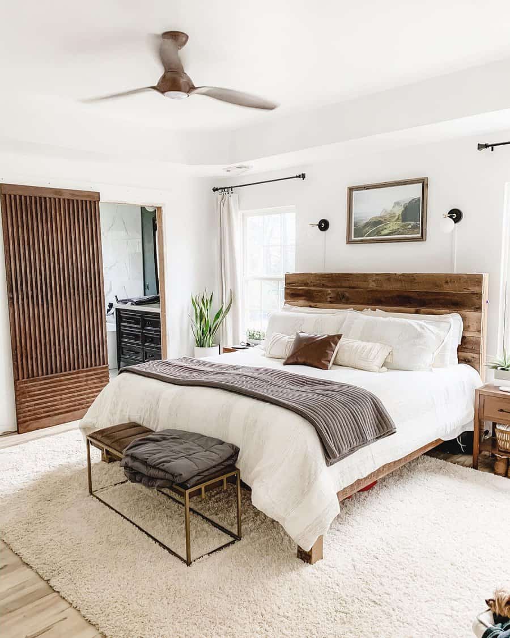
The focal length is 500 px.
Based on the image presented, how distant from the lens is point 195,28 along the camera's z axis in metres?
2.62

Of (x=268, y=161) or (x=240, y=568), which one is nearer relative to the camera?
(x=240, y=568)

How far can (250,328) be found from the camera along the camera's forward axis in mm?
5809

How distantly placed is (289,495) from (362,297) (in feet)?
7.98

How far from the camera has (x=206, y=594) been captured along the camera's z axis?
2189mm

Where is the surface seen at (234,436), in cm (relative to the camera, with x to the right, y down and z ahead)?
(-11, 63, 271)

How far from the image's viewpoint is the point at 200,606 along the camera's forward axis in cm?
211

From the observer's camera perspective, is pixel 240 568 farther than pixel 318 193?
No

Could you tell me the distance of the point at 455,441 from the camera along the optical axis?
386cm

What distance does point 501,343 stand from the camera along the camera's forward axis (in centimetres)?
385

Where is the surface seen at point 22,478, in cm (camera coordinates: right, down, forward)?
(-155, 107, 336)

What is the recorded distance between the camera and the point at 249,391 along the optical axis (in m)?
2.83

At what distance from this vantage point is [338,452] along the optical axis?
8.21 feet

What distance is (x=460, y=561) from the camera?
95.0 inches

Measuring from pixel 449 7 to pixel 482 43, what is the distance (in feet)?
1.86

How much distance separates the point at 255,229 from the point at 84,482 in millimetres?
3372

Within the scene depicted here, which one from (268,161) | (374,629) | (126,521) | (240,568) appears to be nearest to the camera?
(374,629)

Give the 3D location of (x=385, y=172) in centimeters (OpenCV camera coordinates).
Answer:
(114, -128, 439)

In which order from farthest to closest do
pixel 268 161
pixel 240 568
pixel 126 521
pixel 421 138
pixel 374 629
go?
pixel 268 161 → pixel 421 138 → pixel 126 521 → pixel 240 568 → pixel 374 629

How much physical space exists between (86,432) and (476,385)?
9.49ft

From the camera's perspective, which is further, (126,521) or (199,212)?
(199,212)

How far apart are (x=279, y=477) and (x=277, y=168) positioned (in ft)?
11.7

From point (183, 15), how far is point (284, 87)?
119 centimetres
